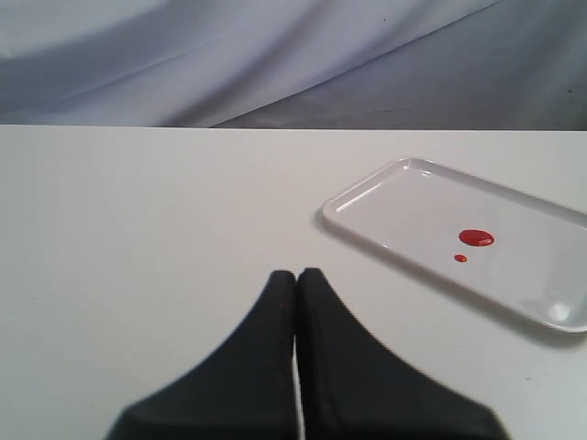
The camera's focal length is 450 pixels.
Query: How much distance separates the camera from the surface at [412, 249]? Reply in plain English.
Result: Around 439 mm.
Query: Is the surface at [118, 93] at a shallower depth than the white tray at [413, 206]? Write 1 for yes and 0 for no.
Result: 0
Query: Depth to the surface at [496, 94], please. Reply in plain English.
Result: It's roughly 1181 mm from the lens.
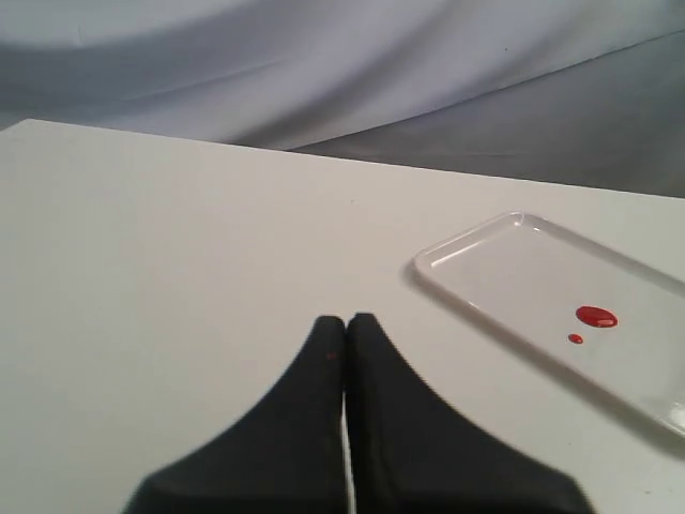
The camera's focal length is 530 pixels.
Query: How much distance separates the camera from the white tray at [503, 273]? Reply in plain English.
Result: Around 494 mm.
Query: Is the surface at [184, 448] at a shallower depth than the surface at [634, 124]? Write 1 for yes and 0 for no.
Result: 1
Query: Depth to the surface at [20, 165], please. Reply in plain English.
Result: It's roughly 629 mm from the lens.
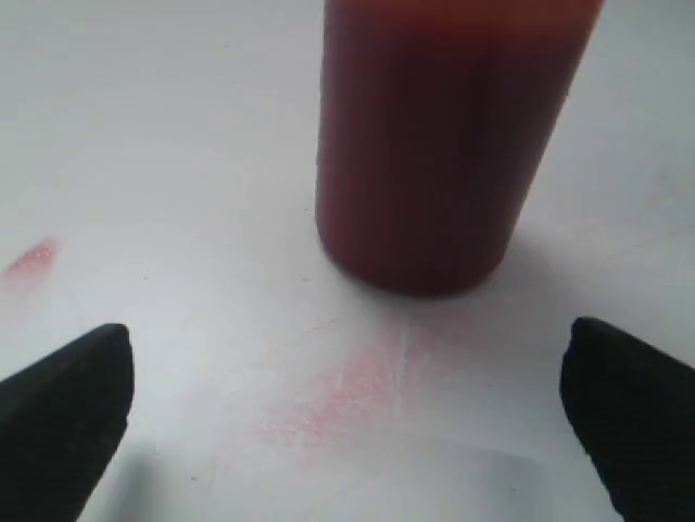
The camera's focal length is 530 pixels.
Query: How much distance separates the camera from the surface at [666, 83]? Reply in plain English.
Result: Around 315 mm.
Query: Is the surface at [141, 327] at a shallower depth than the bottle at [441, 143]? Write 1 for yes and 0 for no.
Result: 0
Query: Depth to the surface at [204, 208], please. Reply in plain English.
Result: It's roughly 194 mm from the lens.
